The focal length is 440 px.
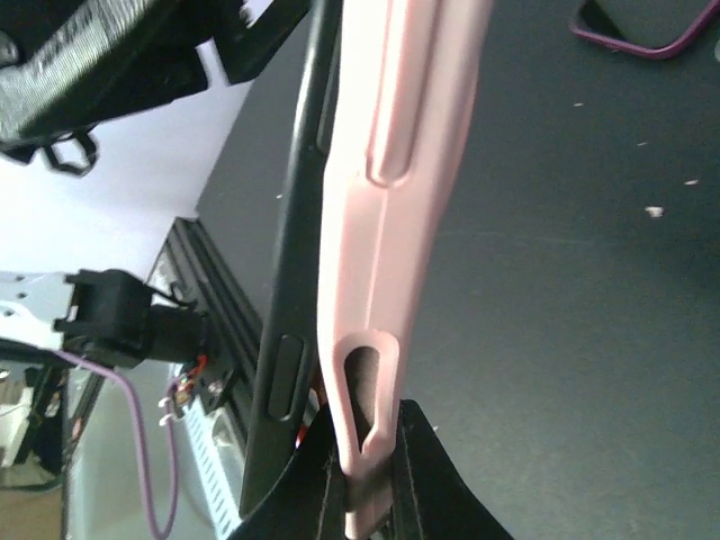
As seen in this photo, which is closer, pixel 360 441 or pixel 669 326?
pixel 360 441

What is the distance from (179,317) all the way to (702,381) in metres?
0.456

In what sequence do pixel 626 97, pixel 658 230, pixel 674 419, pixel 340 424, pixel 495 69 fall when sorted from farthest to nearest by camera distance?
pixel 495 69
pixel 626 97
pixel 658 230
pixel 674 419
pixel 340 424

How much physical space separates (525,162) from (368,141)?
0.244 meters

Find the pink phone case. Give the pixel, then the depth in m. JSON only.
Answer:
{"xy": [388, 170], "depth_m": 0.046}

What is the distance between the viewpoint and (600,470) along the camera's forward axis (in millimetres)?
190

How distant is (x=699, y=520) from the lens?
0.534 ft

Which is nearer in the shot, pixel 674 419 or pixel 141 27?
pixel 141 27

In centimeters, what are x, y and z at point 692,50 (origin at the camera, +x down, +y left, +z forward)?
(-10.5, -16.0, 20.8)

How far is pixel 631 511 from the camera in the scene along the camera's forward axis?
178 mm

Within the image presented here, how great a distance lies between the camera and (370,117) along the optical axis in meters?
0.044

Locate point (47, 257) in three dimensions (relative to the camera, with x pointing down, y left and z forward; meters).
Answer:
(-0.023, 0.488, 0.690)

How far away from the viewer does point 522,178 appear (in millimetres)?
260

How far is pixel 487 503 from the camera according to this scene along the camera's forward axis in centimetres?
22.3

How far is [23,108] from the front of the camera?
114mm

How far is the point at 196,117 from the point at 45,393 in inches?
37.57

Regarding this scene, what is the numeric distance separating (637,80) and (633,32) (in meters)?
0.026

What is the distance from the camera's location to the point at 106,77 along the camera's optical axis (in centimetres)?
11.1
